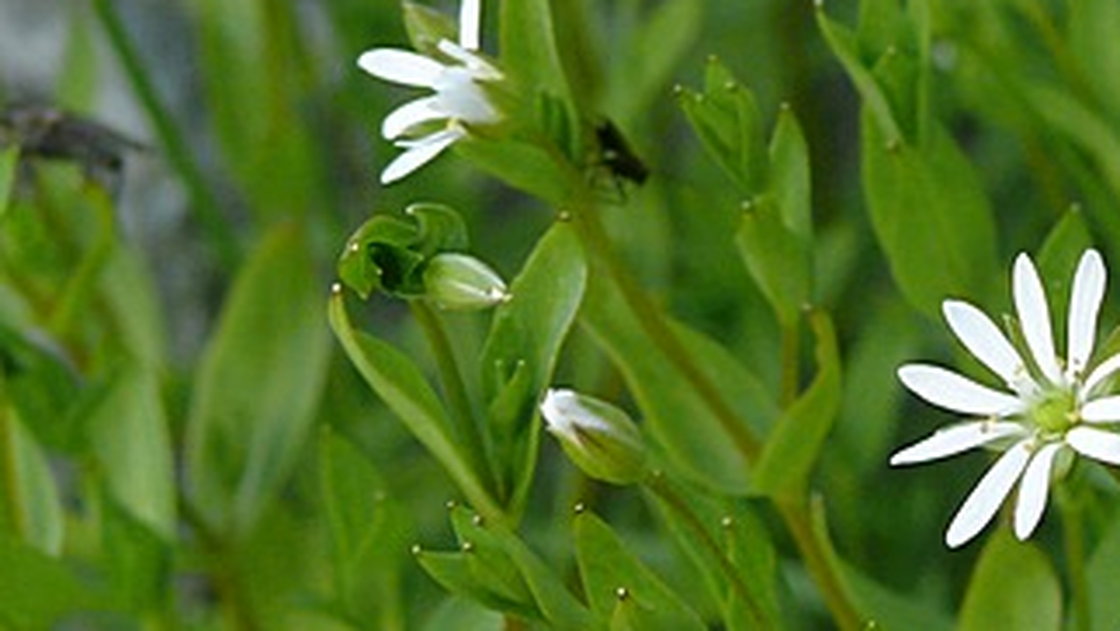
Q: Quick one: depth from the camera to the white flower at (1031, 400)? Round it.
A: About 20 centimeters from the camera.
